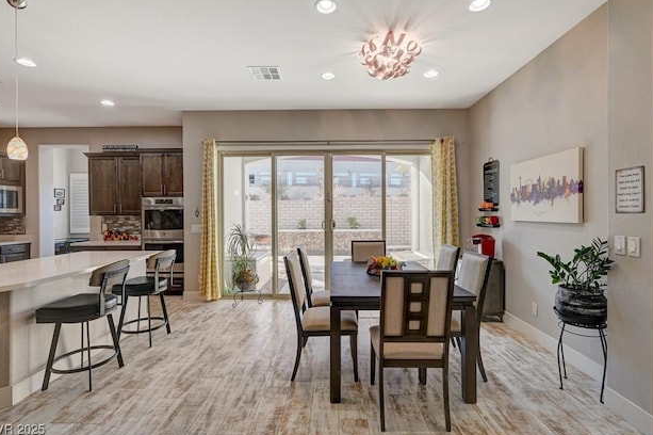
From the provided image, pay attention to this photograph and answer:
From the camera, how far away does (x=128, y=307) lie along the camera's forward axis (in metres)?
3.92

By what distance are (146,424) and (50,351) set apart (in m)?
1.07

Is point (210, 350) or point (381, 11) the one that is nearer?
point (381, 11)

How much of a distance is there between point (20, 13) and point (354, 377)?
12.8 ft

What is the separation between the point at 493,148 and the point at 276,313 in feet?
11.9

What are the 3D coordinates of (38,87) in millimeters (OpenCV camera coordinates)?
(-3550, -1598, 4132)

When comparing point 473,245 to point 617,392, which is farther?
point 473,245

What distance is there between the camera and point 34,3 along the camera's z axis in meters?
2.48

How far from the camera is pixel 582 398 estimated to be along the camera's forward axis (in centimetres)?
248

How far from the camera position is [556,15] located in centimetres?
271

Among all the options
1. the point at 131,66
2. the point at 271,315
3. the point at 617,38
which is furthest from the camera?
the point at 271,315

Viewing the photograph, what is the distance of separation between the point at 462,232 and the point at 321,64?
3.30m

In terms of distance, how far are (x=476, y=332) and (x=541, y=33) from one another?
2649mm

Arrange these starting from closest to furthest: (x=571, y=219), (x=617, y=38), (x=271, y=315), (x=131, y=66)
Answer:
(x=617, y=38), (x=571, y=219), (x=131, y=66), (x=271, y=315)

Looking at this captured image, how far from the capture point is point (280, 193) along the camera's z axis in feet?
17.8

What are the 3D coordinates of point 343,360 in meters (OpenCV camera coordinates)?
(0.16, 1.33, 3.12)

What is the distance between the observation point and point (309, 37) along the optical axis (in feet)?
9.85

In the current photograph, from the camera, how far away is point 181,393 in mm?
2583

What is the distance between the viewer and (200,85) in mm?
4166

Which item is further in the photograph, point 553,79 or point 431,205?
point 431,205

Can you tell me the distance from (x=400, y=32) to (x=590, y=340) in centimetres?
305

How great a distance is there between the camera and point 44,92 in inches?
169

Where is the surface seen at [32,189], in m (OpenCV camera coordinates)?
(-5.31, -0.51, 6.06)
